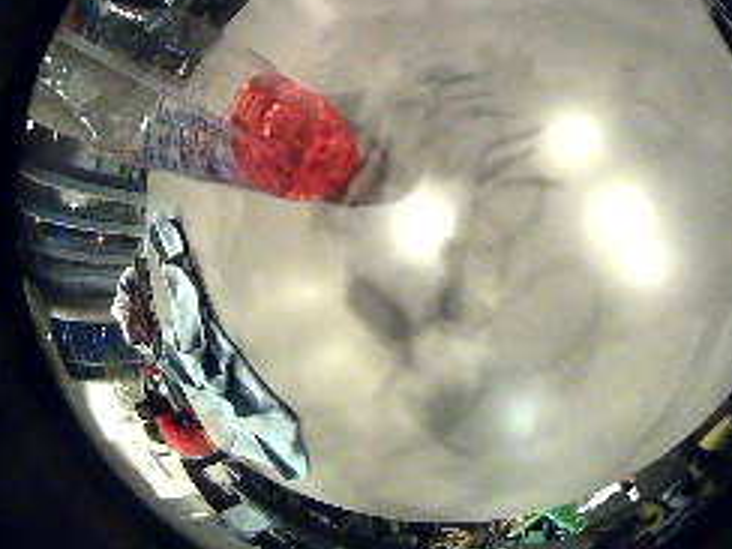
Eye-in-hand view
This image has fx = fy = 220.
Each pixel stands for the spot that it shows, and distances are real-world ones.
### What distance separates the spot at (394, 91) from the spot at (388, 16)? A rough figure will do.
About 4 inches

### the depth at the spot at (388, 16)? A rough figure will do.
About 4 inches

### For the log: distance between the spot at (313, 118) and the spot at (400, 250)? A rough figure will do.
About 3 inches

### Can you estimate how far the spot at (394, 118) is from the spot at (508, 106)? A rough figure will do.
About 3 inches

### Is the spot at (313, 118) more in the foreground than the spot at (493, 352)? Yes or no?
Yes

### Where along the depth axis is the spot at (400, 250), counting from the camera? A rough figure will do.
About 5 inches

### Which sits in front relative to the camera, the spot at (508, 106) or the spot at (394, 91)?
The spot at (508, 106)

